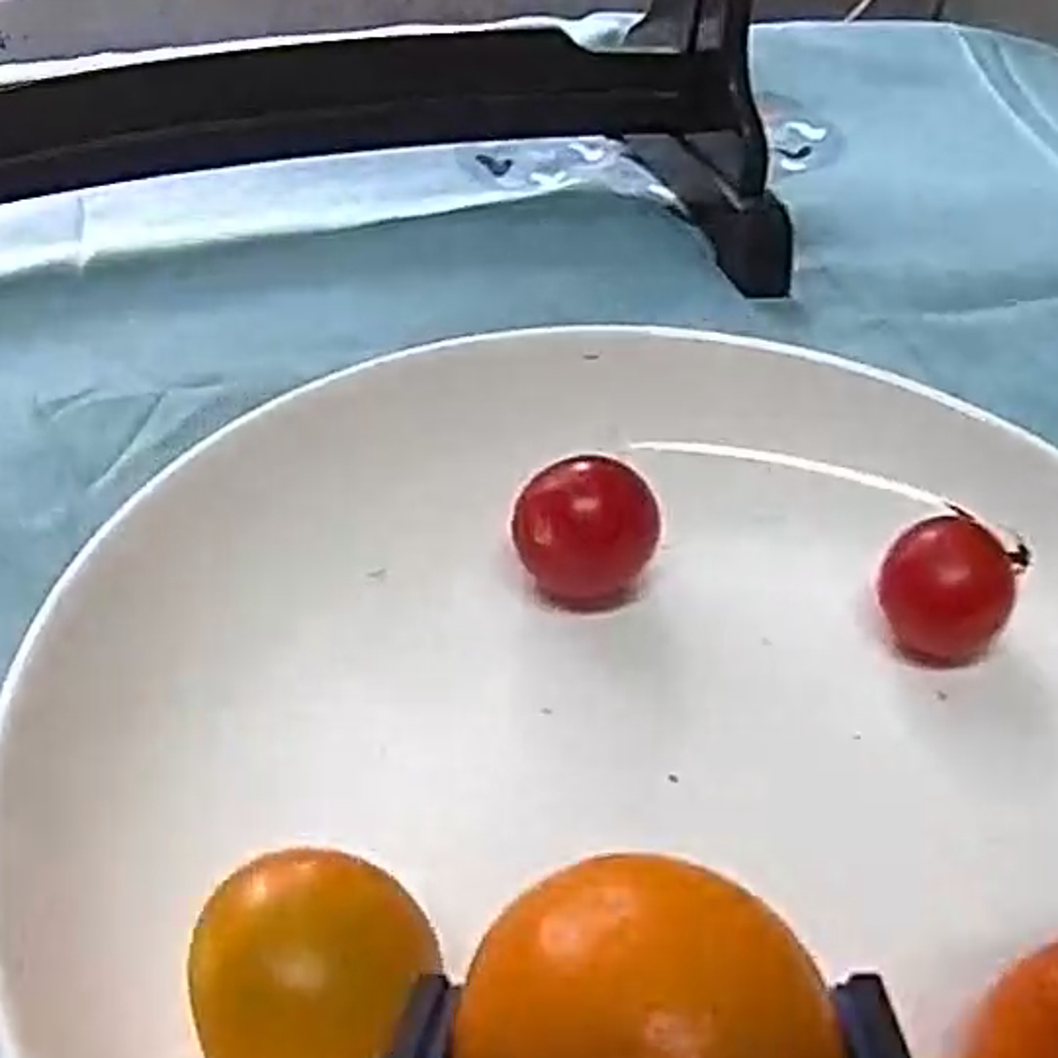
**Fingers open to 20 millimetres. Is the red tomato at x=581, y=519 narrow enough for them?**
no

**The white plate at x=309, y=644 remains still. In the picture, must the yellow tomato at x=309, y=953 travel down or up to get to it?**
up

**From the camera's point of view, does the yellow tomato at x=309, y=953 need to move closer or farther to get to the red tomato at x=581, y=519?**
farther

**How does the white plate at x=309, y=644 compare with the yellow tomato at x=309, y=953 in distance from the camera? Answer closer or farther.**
farther

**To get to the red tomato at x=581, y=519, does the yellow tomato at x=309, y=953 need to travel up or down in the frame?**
up

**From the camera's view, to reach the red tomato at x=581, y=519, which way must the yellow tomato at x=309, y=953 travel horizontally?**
right

